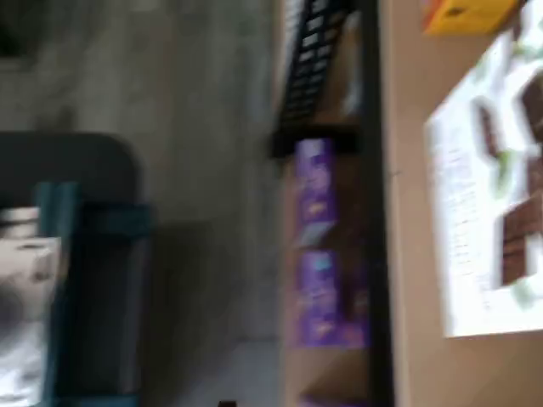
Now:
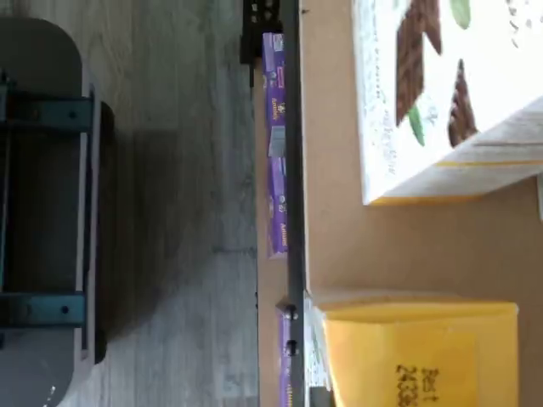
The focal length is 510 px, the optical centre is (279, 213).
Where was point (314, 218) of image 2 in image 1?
[409, 348]
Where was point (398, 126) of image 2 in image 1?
[500, 288]
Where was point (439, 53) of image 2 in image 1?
out of view
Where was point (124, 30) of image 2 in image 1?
[159, 129]
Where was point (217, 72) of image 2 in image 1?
[244, 169]
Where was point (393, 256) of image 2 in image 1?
[478, 383]
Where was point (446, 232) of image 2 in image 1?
[520, 362]
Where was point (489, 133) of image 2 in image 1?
out of view
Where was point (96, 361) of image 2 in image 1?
out of view
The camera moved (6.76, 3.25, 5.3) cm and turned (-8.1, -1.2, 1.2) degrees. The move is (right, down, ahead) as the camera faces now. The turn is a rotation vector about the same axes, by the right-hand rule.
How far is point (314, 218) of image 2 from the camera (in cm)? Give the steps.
In image 1: (409, 348)
Lens distortion: small
Corrected for the turn = (409, 348) rotated by (8.1, 1.2, -1.2) degrees = (419, 271)
Disparity in x = 419 - 314 = 105 px
Pixels from centre = 419 - 279 = 140 px
Depth = (focal length · move right - pixels from centre · move ahead) / disparity = (510 · 6.76 - 140 · 5.3) / 105 = (3447.6 - 742) / 105 = 2705.6 / 105 = 25.8 cm
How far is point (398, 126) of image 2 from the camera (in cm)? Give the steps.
In image 1: (500, 288)
Lens distortion: small
Corrected for the turn = (500, 288) rotated by (8.1, 1.2, -1.2) degrees = (511, 211)
Disparity in x = 511 - 398 = 113 px
Pixels from centre = 511 - 279 = 232 px
Depth = (focal length · move right - pixels from centre · move ahead) / disparity = (510 · 6.76 - 232 · 5.3) / 113 = (3447.6 - 1229.6) / 113 = 2218 / 113 = 19.6 cm
